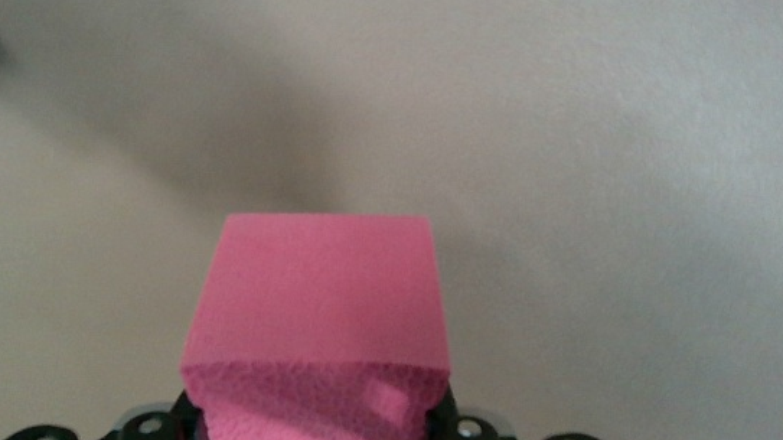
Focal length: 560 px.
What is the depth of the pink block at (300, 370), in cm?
12.2
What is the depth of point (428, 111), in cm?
23.3
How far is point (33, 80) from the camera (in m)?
0.253
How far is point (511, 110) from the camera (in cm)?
22.9
